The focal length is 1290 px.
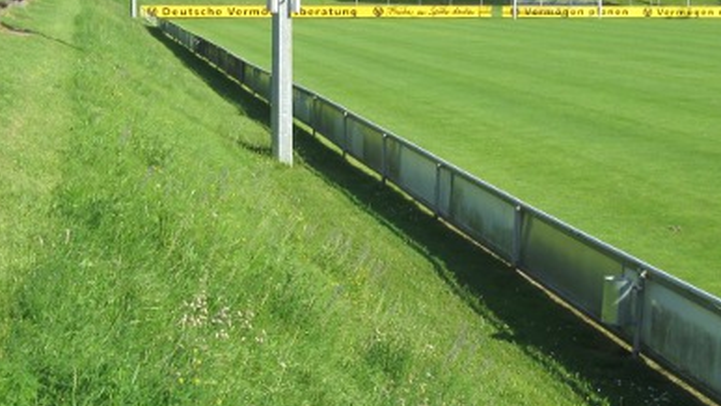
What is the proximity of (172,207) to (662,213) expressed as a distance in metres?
7.27

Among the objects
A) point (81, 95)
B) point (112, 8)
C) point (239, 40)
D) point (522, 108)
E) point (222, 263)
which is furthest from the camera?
point (112, 8)

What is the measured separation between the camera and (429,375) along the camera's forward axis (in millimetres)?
8784

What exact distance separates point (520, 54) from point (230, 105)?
16.4 meters

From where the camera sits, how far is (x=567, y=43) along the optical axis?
156 feet

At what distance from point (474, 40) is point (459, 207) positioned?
3520 centimetres

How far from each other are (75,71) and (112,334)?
16582 mm

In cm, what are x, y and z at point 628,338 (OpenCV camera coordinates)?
(225, 113, 1074)

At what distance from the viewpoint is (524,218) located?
12.9 metres

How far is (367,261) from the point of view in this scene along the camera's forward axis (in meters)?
13.2

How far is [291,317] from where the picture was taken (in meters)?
9.31

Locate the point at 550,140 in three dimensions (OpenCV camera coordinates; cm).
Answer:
(331, -108, 2238)

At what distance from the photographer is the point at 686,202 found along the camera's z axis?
55.3 ft

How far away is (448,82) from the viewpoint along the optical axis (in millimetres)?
32411

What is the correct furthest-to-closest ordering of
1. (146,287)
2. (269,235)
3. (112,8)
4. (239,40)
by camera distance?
(112,8) > (239,40) > (269,235) > (146,287)

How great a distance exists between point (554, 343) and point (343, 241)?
393cm

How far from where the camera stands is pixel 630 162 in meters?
20.0

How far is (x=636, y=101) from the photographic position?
28.1 meters

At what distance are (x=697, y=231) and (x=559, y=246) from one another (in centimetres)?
375

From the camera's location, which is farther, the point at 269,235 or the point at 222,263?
the point at 269,235

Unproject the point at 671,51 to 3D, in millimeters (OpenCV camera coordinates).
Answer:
(10526, -5132, 43445)

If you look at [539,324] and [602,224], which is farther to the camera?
[602,224]

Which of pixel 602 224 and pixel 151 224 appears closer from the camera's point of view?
pixel 151 224
